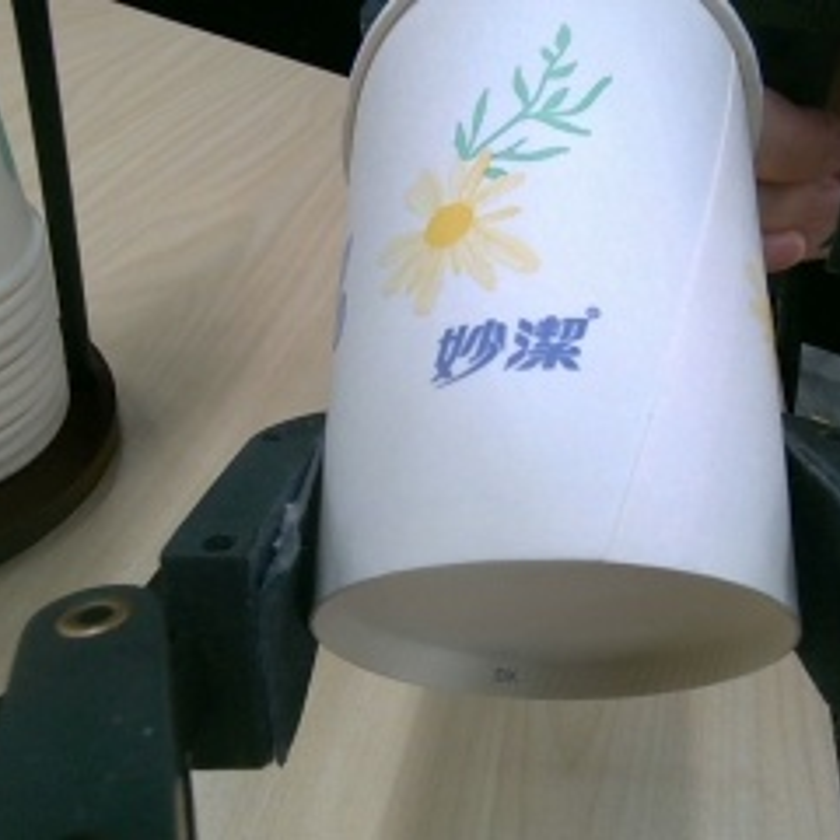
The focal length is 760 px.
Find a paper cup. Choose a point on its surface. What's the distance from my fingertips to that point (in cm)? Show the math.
Where the fingertips would meet: at (538, 470), depth: about 11.4 cm
Paper cup: at (558, 533), depth: about 5.9 cm
Ahead = object depth - fingertip depth = 5.9 - 11.4 = -5.5 cm
Right of the fingertips: about -0.3 cm
Down from the fingertips: about 0.1 cm
Distance = sqrt(ahead^2 + right^2 + down^2) = sqrt((-5.5)^2 + (-0.3)^2 + 0.1^2) = 5.5 cm
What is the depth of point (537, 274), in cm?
6.9
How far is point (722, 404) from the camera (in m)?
0.07
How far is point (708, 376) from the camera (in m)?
0.07
